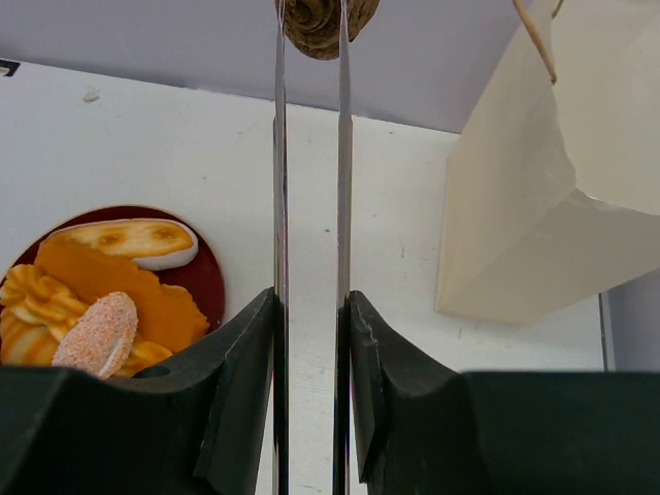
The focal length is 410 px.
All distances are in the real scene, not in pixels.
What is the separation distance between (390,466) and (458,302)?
45.9cm

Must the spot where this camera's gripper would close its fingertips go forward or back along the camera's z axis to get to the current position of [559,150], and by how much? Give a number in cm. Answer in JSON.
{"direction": "forward", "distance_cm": 13.3}

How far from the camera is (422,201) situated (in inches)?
24.10

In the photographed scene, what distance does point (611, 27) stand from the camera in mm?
406

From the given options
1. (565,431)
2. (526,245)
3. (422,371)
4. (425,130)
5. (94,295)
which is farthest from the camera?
(425,130)

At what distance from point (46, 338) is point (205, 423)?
0.526m

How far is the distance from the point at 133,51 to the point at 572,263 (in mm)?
694

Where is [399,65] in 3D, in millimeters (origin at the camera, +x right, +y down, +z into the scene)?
(100, -271, 580)

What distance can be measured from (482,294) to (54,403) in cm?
46.1

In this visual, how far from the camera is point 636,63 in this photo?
16.27 inches

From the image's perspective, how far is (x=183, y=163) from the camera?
630mm

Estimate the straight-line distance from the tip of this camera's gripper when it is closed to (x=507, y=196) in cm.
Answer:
28.0

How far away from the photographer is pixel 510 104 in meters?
0.394

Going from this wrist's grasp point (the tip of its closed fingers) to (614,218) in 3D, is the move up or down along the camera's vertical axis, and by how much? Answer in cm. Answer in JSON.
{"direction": "up", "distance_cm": 4.0}

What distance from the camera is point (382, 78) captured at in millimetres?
606

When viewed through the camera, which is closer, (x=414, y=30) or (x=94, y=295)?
(x=94, y=295)

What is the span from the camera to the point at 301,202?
0.607 m

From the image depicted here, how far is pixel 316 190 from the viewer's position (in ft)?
2.020

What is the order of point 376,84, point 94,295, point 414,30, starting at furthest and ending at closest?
point 376,84
point 414,30
point 94,295

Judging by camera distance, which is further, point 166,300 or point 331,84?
point 331,84

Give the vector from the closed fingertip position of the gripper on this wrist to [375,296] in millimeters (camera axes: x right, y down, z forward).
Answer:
(68, 42, 403)

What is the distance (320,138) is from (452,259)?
29.6 cm

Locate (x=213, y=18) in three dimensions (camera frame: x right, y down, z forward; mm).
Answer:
(-164, -332, 565)

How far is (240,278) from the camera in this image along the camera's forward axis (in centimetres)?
55.8

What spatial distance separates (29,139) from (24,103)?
0.264 ft

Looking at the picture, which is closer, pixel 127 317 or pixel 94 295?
pixel 127 317

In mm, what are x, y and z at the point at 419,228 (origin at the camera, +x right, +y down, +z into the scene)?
(130, -37, 594)
